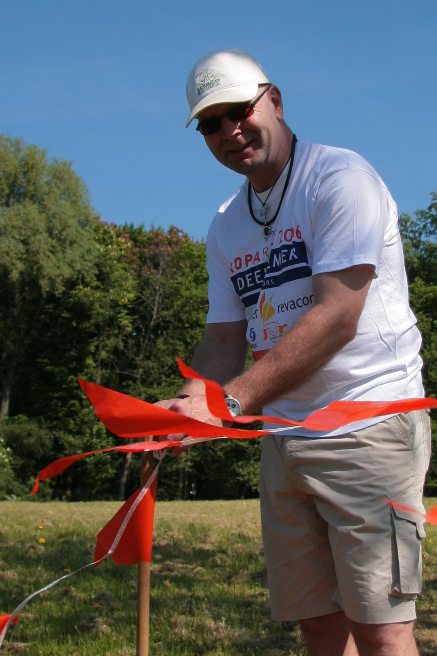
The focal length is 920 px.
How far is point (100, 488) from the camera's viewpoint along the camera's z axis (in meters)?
40.1

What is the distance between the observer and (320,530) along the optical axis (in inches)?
107

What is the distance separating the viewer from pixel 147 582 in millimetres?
2464

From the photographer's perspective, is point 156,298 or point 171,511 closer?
point 171,511

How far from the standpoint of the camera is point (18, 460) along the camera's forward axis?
38.5 m

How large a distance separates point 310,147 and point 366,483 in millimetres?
1056

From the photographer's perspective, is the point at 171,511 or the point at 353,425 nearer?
the point at 353,425

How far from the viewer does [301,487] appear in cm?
268

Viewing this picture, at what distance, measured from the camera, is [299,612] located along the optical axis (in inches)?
107

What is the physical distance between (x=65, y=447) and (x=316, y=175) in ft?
127

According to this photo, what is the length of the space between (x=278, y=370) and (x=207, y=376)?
1.81 ft

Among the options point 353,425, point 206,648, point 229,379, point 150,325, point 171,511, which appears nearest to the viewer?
point 353,425

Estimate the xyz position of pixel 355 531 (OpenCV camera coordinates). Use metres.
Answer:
(0.38, 0.56, 2.53)

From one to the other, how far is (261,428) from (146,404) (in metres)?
0.42

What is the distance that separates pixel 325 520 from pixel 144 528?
520 mm

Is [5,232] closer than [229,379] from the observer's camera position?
No

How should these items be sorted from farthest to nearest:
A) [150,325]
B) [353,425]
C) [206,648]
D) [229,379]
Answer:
[150,325]
[206,648]
[229,379]
[353,425]

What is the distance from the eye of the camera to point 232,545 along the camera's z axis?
929 centimetres

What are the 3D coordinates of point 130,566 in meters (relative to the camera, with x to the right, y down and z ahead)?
(-0.73, 2.01, 7.93)

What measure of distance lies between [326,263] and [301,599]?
38.9 inches

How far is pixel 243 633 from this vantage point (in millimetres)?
5073

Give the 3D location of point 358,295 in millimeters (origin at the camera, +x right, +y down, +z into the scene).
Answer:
(392, -91, 2537)

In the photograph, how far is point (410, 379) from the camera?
2697 mm
